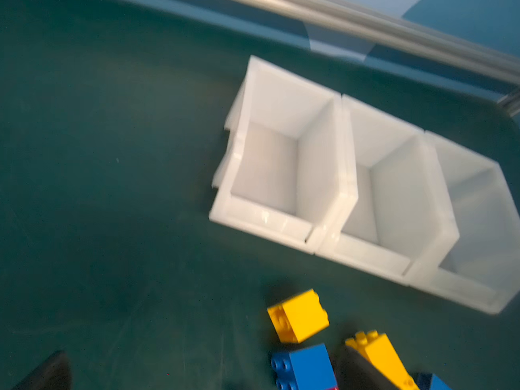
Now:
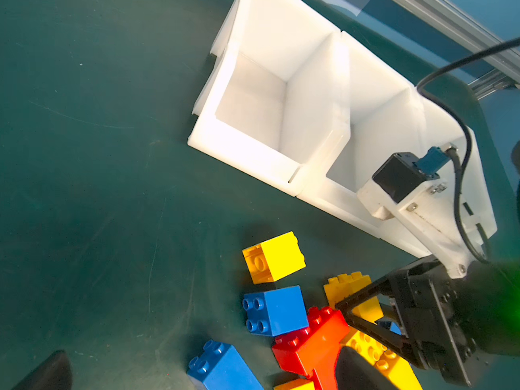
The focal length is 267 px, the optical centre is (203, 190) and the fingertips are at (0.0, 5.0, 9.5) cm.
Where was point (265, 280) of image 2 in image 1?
[290, 339]
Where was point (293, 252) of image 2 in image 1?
[315, 311]
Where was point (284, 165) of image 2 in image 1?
[299, 227]
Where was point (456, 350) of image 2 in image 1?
out of view
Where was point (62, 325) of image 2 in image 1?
out of view
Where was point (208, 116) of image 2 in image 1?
[225, 193]
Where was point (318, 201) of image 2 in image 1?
[336, 256]
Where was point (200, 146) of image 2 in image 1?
[220, 219]
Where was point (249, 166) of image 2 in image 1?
[266, 232]
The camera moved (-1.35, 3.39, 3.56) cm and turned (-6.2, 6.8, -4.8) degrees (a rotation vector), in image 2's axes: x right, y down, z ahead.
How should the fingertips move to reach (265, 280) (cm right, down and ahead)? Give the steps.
Match in image 1: (290, 339)
Lens distortion: small, but non-square pixels can throw off triangulation
Depth by eye ≈ 23.4 cm
Right of the camera ≈ 5.4 cm
Down from the camera ≈ 7.3 cm
From the fingertips = (right, down, depth) − fingertips = (5.4, 7.3, 23.4) − (0.0, 5.0, 9.5) = (5.4, 2.3, 13.9) cm
Between the fingers? no
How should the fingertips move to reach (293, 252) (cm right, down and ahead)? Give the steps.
Match in image 1: (315, 311)
Lens distortion: small, but non-square pixels can throw off triangulation
Depth by eye ≈ 23.4 cm
Right of the camera ≈ 7.8 cm
Down from the camera ≈ 5.1 cm
From the fingertips = (right, down, depth) − fingertips = (7.8, 5.1, 23.4) − (0.0, 5.0, 9.5) = (7.8, 0.1, 13.9) cm
Between the fingers? no
